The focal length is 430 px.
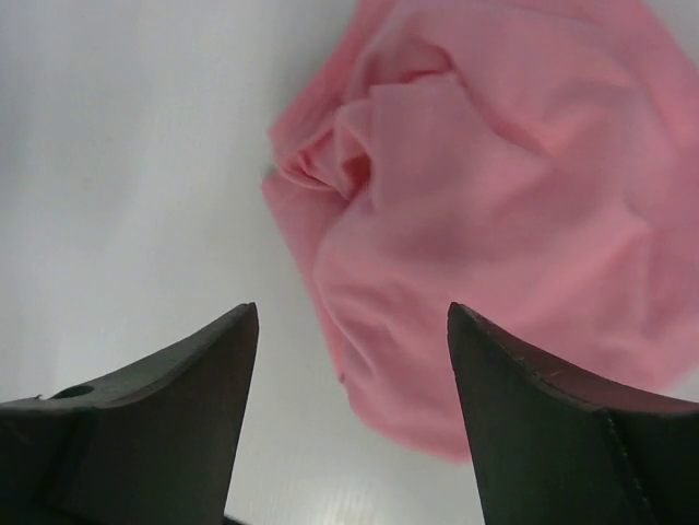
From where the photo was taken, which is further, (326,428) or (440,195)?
(326,428)

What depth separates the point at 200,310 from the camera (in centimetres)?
34.2

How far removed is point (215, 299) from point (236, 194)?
0.276 feet

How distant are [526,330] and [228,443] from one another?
193 mm

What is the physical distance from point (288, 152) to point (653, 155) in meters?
0.217

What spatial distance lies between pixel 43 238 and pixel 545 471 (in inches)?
17.16

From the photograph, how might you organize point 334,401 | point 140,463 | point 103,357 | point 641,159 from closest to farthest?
point 140,463 < point 641,159 < point 334,401 < point 103,357

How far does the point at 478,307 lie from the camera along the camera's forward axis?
24.9cm

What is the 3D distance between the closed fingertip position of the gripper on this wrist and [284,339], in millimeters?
186

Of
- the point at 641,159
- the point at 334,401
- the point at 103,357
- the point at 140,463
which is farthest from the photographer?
the point at 103,357

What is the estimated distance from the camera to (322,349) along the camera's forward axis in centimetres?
31.6

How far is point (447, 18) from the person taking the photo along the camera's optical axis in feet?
0.783

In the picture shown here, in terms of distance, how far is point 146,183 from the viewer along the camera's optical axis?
1.129ft

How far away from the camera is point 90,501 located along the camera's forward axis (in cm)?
6.2

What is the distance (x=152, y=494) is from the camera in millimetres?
75

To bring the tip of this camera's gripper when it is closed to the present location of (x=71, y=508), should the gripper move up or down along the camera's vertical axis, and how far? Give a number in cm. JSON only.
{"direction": "down", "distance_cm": 1.8}

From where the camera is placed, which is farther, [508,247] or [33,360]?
[33,360]

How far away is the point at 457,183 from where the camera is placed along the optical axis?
0.748 ft

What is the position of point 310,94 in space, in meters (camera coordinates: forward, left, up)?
(0.284, 0.026, 0.110)

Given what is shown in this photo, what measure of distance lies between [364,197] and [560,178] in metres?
0.110

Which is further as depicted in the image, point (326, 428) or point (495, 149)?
point (326, 428)

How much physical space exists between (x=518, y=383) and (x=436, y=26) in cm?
22.0

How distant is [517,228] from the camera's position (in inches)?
9.33

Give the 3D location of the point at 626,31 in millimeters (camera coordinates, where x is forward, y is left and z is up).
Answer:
(239, -156, 129)

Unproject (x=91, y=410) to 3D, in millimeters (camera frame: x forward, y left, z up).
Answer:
(61, 37, -22)

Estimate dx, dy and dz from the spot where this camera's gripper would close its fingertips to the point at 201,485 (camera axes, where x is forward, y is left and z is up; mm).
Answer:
(-52, 33, -35)

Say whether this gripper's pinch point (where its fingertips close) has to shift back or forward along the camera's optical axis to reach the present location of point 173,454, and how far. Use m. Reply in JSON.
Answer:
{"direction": "back", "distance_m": 0.066}
